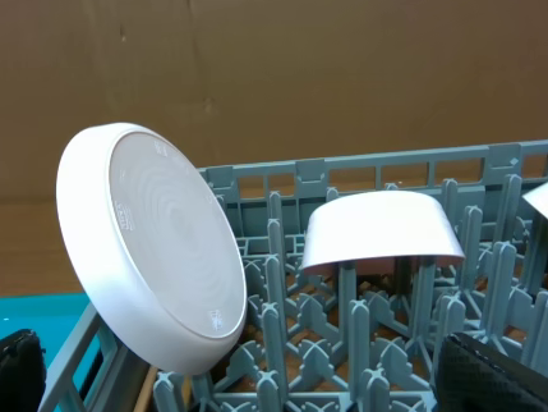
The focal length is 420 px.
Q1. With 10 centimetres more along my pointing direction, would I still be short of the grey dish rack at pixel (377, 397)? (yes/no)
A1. No.

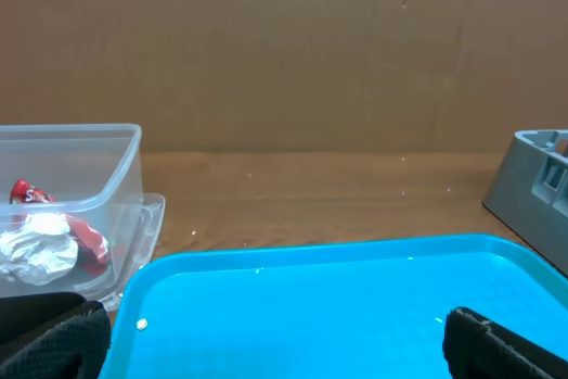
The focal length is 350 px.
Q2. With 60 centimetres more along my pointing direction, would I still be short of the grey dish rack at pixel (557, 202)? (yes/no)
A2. No.

